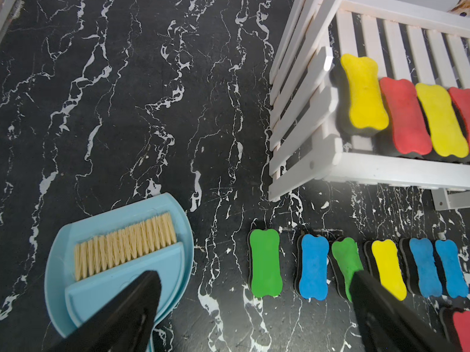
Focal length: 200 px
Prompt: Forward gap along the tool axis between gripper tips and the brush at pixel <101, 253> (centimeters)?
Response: 10.0 cm

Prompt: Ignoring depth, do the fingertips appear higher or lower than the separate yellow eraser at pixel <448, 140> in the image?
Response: lower

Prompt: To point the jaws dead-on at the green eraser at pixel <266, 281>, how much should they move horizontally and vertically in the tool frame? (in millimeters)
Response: right by 11 mm, then down by 136 mm

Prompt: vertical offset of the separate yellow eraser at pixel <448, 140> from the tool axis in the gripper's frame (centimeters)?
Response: up by 2.9 cm

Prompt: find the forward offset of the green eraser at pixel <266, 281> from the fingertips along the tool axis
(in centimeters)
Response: 9.7 cm

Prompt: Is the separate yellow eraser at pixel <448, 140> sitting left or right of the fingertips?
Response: right

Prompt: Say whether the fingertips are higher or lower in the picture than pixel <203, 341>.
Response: higher

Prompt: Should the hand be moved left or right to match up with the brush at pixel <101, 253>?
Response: left

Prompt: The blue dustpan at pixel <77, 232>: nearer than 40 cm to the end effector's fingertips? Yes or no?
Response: yes

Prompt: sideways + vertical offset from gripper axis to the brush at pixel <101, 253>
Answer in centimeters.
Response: left by 17.5 cm, then down by 9.6 cm

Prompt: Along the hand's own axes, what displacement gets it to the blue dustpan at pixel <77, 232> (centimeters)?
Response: left by 20.7 cm, then down by 8.0 cm, then forward by 11.4 cm

